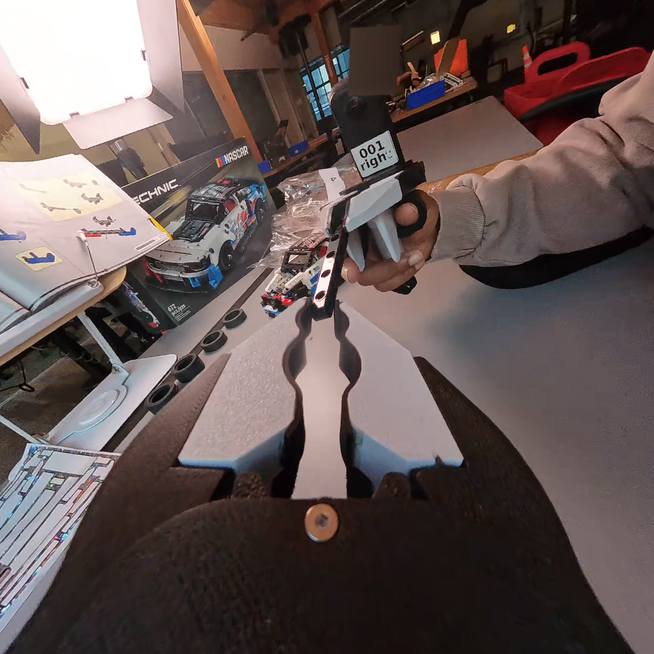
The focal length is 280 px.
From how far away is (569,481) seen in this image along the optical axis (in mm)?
171

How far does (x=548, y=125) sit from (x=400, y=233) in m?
0.920

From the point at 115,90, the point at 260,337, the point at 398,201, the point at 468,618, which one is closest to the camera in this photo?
the point at 468,618

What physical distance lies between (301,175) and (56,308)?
0.544 m

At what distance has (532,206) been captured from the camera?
274mm

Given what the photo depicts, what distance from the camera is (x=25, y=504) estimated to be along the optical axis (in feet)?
1.075

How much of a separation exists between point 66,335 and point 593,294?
2174 millimetres

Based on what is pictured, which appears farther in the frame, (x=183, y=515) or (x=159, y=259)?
(x=159, y=259)

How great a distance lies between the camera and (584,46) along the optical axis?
3.168 ft

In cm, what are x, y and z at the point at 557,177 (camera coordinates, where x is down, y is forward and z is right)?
(-13.9, 26.8, 21.5)

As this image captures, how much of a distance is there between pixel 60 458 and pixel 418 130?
1692 millimetres

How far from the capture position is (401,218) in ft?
0.723

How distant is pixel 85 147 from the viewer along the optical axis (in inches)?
18.71

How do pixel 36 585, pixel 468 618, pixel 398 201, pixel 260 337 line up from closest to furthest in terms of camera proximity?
pixel 468 618 → pixel 260 337 → pixel 398 201 → pixel 36 585

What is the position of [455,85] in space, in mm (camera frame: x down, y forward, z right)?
(-1950, 2305, 1029)

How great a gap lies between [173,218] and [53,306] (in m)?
0.289

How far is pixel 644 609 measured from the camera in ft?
0.418

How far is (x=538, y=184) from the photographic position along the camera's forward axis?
0.274 meters

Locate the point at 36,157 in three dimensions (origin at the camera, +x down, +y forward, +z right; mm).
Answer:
(-1879, 3105, -3224)

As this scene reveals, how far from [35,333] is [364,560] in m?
0.467

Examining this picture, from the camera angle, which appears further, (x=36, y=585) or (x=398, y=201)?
(x=36, y=585)

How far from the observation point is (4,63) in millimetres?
382

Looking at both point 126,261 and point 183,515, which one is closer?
point 183,515
